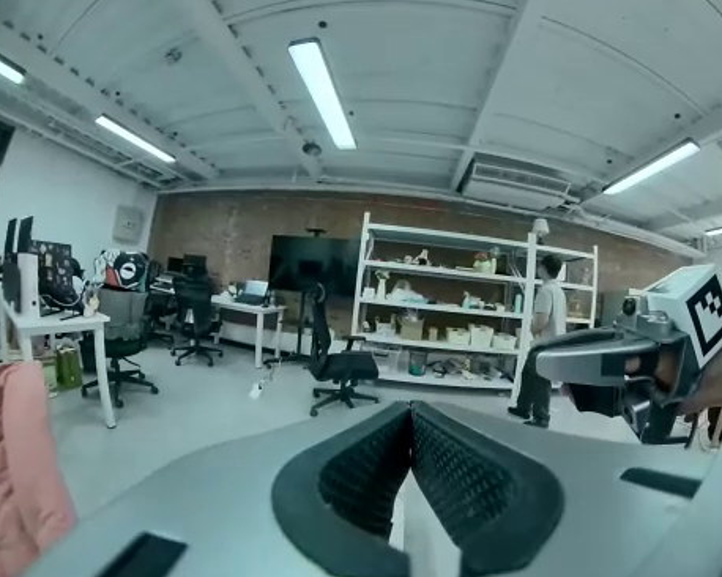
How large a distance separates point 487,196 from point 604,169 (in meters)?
1.699

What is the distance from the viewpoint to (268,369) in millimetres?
3019

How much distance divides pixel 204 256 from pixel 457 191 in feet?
13.666

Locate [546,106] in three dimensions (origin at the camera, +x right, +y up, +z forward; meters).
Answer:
(1.640, 1.736, 1.472)

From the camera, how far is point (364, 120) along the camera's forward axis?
2395mm

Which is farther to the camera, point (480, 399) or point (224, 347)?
point (224, 347)

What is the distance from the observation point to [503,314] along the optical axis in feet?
8.356

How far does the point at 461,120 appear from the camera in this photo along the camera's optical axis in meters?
2.068

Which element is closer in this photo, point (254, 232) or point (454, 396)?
point (454, 396)

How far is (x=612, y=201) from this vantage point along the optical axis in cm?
241.3

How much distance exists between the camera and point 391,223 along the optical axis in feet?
11.375

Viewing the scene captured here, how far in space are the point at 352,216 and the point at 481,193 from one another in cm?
193.0

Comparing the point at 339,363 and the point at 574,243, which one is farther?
the point at 574,243

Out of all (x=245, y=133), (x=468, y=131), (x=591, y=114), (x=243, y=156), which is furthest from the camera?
(x=243, y=156)

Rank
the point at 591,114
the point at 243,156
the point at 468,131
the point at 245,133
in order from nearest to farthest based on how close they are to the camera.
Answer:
1. the point at 591,114
2. the point at 468,131
3. the point at 245,133
4. the point at 243,156

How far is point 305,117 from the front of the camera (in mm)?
2459

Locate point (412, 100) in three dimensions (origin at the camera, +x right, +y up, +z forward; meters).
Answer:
(0.429, 1.851, 1.939)

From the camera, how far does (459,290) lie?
3.166 m

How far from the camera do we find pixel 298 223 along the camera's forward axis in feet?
12.278

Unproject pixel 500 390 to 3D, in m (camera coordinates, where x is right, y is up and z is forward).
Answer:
(1.784, -1.368, 2.658)

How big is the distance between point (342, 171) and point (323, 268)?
166.9 centimetres

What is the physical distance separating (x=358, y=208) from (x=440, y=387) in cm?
279.3

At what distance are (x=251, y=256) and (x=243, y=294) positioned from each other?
2.497ft
